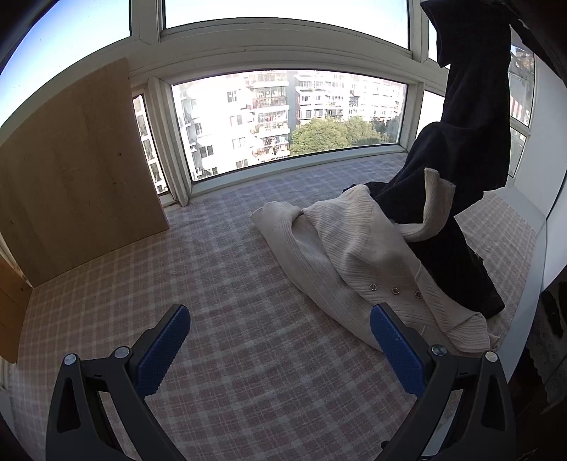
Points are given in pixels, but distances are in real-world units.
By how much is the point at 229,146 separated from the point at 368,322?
0.52 metres

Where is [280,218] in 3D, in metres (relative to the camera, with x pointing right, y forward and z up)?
(0.001, 0.369, 0.038)

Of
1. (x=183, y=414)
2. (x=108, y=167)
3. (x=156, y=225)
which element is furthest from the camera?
(x=156, y=225)

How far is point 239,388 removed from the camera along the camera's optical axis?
0.23m

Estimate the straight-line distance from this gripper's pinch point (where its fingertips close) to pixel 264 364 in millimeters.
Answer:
181

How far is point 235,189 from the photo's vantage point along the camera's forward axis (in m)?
0.56

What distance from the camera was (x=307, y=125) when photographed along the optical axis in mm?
584

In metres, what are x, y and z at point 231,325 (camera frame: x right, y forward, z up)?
(-0.071, 0.297, -0.124)

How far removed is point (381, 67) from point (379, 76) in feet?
0.21

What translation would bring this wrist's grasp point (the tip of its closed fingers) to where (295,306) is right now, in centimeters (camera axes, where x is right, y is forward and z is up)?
(2.3, 18.6, -6.4)

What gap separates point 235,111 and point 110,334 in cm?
56.8

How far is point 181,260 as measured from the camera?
390 millimetres

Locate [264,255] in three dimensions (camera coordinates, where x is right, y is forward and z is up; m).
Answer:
(-0.028, 0.392, -0.027)

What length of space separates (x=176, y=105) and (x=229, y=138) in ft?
0.56

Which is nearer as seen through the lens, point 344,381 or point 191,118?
point 344,381

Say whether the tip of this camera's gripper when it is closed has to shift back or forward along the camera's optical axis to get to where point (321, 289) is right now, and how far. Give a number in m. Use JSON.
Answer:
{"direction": "forward", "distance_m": 0.158}

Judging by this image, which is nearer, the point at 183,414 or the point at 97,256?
the point at 183,414

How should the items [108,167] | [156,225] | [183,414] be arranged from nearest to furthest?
[183,414] < [108,167] < [156,225]

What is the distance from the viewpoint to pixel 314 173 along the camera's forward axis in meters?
0.60

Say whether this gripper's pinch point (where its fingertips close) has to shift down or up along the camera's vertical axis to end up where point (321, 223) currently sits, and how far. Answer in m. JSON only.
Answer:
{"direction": "up", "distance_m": 0.063}

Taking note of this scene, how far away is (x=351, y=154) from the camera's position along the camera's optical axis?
680mm

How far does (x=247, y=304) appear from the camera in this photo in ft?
1.06

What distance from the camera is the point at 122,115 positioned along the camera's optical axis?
11.05 inches

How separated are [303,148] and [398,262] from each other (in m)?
0.50

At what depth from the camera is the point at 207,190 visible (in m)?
0.55

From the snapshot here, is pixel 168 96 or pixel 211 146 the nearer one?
pixel 168 96

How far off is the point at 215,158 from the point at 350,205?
38.6 centimetres
